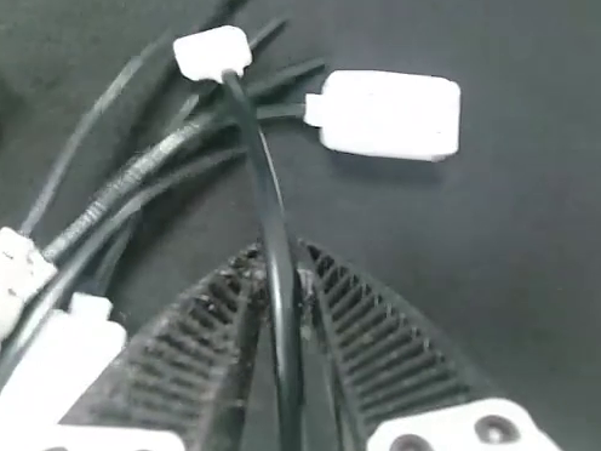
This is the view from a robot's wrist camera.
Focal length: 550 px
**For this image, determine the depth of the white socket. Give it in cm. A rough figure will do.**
21 centimetres

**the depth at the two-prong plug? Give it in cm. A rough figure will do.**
19 centimetres

